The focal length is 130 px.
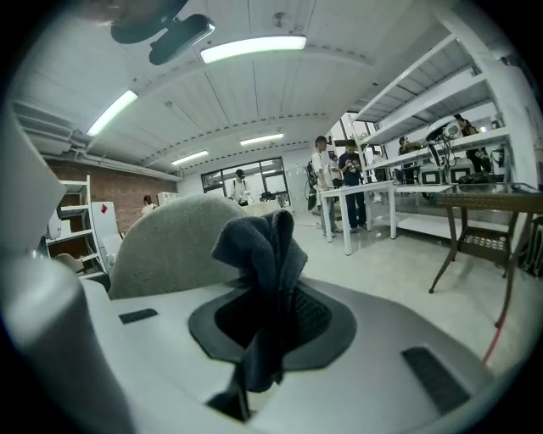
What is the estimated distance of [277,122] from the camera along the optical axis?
2.963m

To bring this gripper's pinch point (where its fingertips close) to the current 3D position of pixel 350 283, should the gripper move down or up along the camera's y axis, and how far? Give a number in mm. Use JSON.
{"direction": "down", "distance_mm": 542}

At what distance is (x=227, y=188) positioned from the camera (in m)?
4.729

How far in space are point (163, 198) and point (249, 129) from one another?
366.1cm

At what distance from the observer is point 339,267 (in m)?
1.187

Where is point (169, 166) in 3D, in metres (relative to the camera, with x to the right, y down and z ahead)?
(-3.868, -1.750, 3.727)

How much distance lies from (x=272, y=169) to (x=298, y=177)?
104.4 cm

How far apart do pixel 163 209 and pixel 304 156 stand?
5350mm

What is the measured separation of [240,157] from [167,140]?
2.638 metres

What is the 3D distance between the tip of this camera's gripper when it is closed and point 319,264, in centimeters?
146.2

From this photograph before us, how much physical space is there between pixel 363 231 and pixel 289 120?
3.215m

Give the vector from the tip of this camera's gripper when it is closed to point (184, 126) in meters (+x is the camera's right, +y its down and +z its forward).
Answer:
(-2.080, -2.081, 2.129)

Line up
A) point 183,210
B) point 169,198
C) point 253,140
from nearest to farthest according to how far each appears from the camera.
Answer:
point 183,210
point 253,140
point 169,198

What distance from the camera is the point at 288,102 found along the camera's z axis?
2.358m

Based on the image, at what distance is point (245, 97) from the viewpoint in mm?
1952

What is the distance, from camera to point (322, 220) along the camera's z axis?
214.5 cm

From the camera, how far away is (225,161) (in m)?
4.582

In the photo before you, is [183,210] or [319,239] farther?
[319,239]

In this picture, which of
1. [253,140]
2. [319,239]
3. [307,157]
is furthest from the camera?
[307,157]

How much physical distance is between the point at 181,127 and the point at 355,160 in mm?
3684

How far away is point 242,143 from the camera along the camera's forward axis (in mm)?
3265

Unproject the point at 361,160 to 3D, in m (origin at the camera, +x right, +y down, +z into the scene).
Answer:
(1.417, -0.873, 1.749)

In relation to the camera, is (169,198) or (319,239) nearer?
(319,239)

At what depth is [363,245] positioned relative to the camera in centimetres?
146.8

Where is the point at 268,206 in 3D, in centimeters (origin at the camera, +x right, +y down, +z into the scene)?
(-11.8, -14.9, 241.5)

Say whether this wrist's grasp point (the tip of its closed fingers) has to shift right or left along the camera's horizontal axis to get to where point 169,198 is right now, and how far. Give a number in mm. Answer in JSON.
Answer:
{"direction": "left", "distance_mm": 3829}

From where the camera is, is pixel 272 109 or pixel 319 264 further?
pixel 272 109
